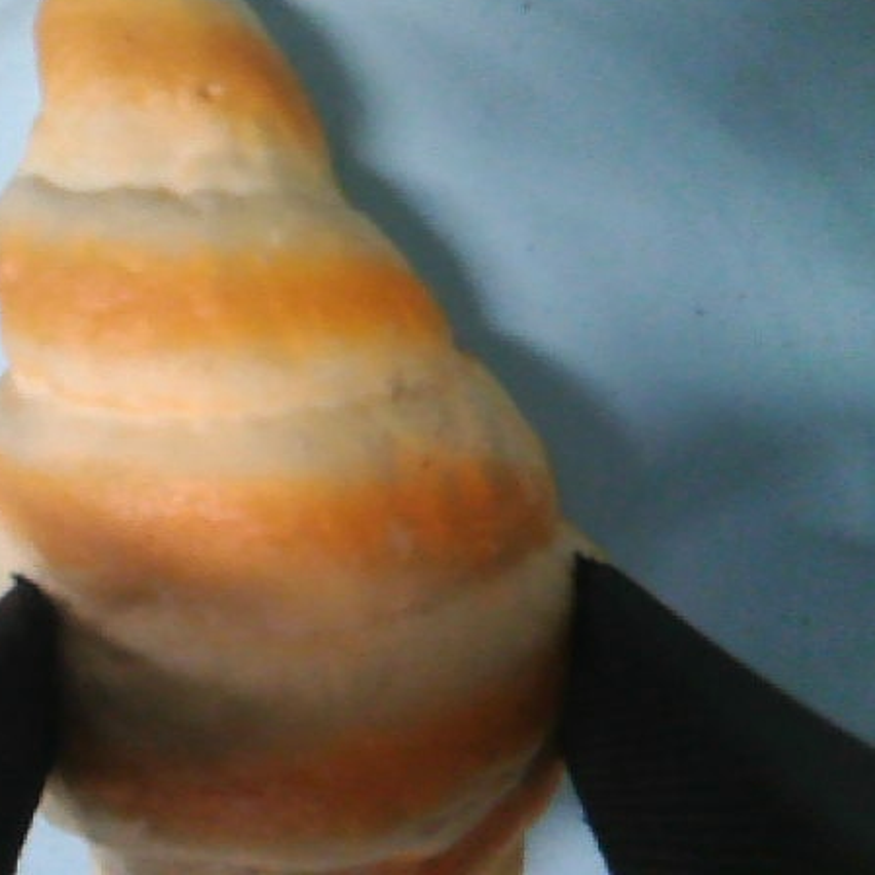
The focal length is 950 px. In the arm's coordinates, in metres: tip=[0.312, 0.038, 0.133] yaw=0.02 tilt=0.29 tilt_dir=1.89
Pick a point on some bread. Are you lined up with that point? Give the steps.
Bread: pixel (277, 486)
Going straight down, the gripper lands at: (327, 645)
Gap right in the image ≈ -0.004 m
Gap up in the image ≈ 0.023 m
Image right, in the arm's axes = (cos(yaw), sin(yaw)) = (cos(0.02), sin(0.02)) = (1.000, 0.020)
Image up, in the arm's axes = (-sin(yaw), cos(yaw)) = (-0.020, 1.000)
Move = gap right × image right + gap up × image up = -0.004 × (1.000, 0.020) + 0.023 × (-0.020, 1.000) = (-0.004, 0.023) m
Goal = tip + move = (0.312, 0.038) + (-0.004, 0.023) = (0.308, 0.061) m
Length of the move = √((-0.004)² + 0.023²) = 0.023 m
Lined up (within 0.02 m)? 0.023 ≥ 0.02, so no
